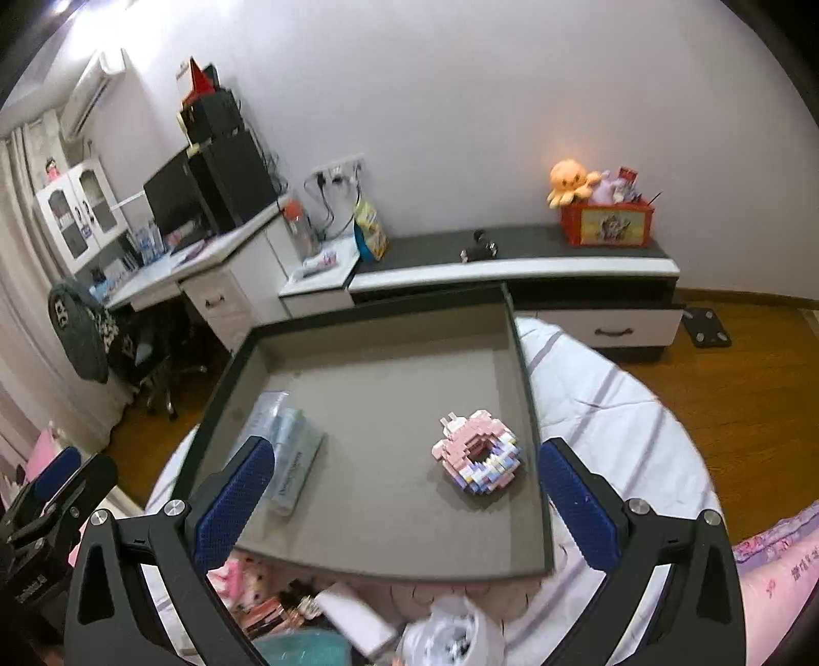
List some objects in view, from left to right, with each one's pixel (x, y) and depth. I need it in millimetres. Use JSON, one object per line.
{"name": "black computer monitor", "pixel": [171, 193], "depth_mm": 1108}
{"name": "black office chair", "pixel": [175, 332], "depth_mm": 1472}
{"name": "black computer tower", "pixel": [233, 183], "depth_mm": 954}
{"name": "yellow snack bag", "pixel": [371, 238], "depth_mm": 1163}
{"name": "gray tray", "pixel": [379, 379], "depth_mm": 307}
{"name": "pink block ring toy", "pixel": [478, 452], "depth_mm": 206}
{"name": "orange octopus plush", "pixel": [569, 179], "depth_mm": 828}
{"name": "red box", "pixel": [625, 225], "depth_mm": 830}

